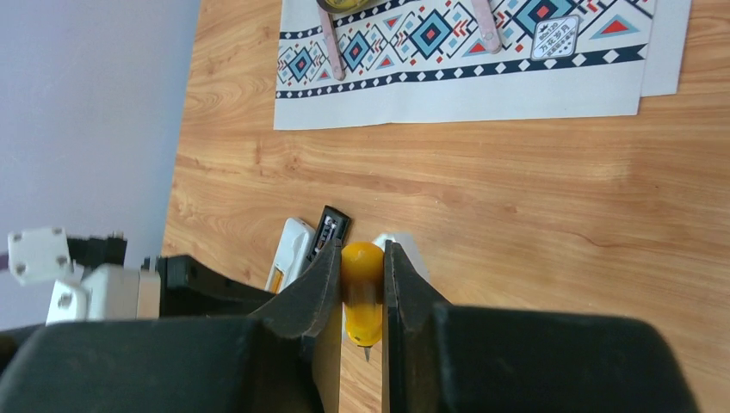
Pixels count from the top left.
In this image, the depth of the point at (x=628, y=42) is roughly 8.9 in.
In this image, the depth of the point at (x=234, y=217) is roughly 21.8 in.
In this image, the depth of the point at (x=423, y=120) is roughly 12.9 in.
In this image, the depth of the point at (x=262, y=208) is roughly 19.8 in.
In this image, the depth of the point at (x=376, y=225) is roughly 14.1 in.
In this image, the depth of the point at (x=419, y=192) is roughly 12.9 in.
